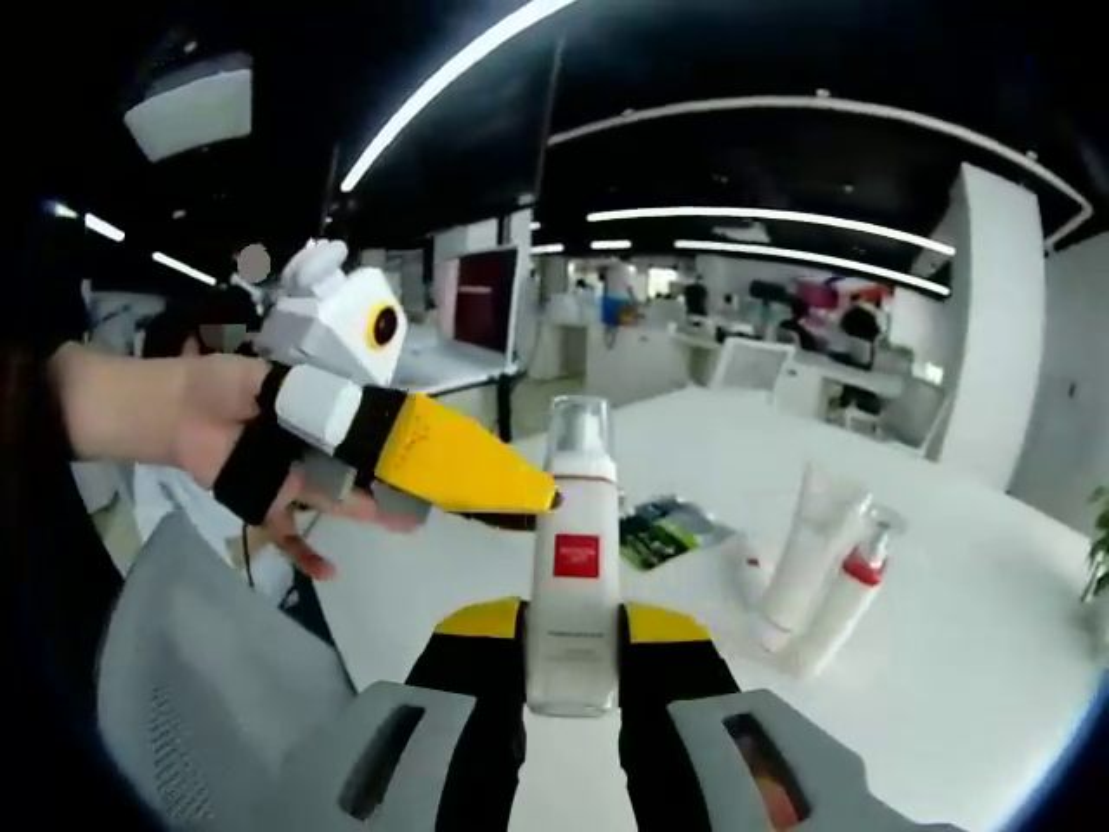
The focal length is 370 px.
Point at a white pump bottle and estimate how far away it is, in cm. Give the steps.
Location: (572, 564)
Edges: (536, 555), (618, 557)
Size in pixels = sqrt((618 - 536)**2 + (557 - 555)**2) = 82 px
Real size ~ 2.6 cm
Distance = focal length * real size / size in pixels = 370 * 2.6 / 82 = 11.7 cm
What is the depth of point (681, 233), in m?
4.024
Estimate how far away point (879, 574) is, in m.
0.188
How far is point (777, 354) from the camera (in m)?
1.699
